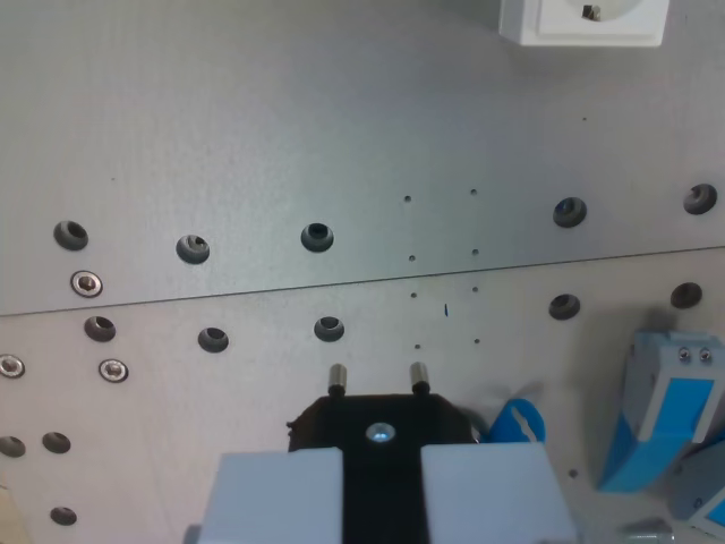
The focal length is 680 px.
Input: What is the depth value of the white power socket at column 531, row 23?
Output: About 28.9 cm
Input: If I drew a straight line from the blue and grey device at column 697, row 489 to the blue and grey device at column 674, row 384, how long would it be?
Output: About 10.1 cm
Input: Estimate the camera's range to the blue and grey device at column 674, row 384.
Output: About 38.4 cm
